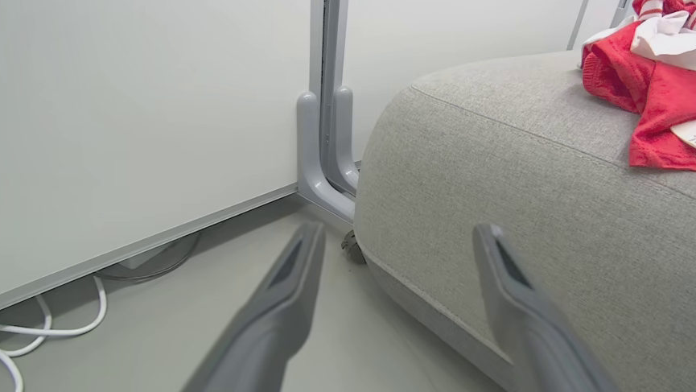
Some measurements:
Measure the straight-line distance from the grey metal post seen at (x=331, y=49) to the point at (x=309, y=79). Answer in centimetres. 6 centimeters.
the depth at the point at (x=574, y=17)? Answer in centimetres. 126 centimeters.
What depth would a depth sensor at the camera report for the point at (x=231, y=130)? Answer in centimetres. 60 centimeters.
